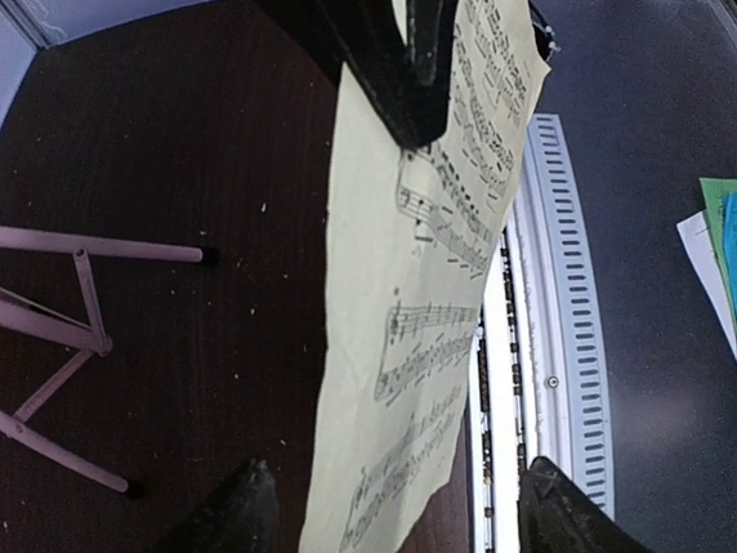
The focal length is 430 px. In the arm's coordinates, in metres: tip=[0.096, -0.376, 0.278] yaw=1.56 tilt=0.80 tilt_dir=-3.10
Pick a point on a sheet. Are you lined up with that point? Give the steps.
Sheet: at (416, 218)
Spot straight below the gripper: (402, 467)
Offset right in the picture ≈ 0.005 m
Offset up in the picture ≈ 0.066 m
Picture right, in the arm's axes = (cos(yaw), sin(yaw)) = (cos(1.56), sin(1.56)) = (0.011, 1.000)
Picture up, in the arm's axes = (-sin(yaw), cos(yaw)) = (-1.000, 0.011)
Move = offset right × picture right + offset up × picture up = 0.005 × (0.011, 1.000) + 0.066 × (-1.000, 0.011) = (-0.066, 0.006) m
Goal = tip + move = (0.096, -0.376) + (-0.066, 0.006) = (0.030, -0.370) m
Distance to move = √((-0.066)² + 0.006²) = 0.066 m
Lined up (within 0.02 m)? 0.066 ≥ 0.02, so no
